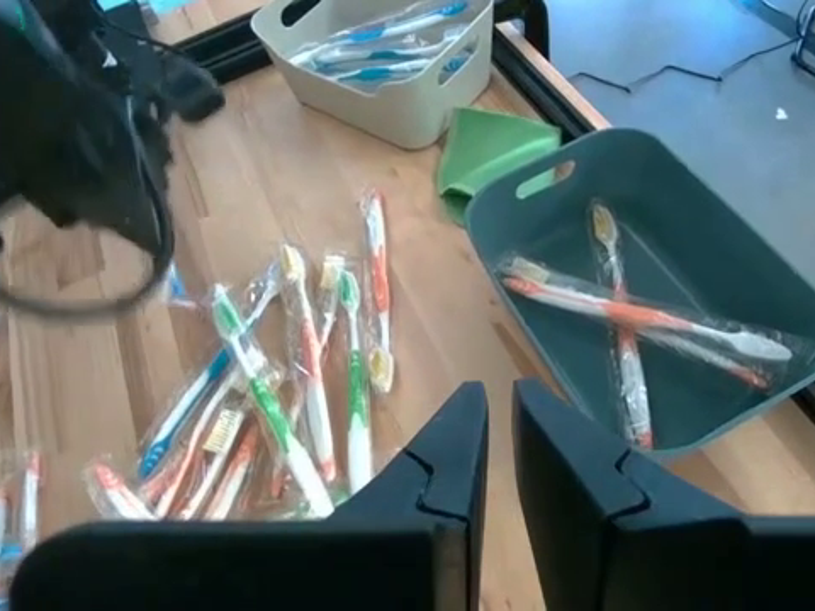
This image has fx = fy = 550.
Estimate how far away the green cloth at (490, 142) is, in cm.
48.5
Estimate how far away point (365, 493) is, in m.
0.063
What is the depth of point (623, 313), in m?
0.351
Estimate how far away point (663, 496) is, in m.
0.061
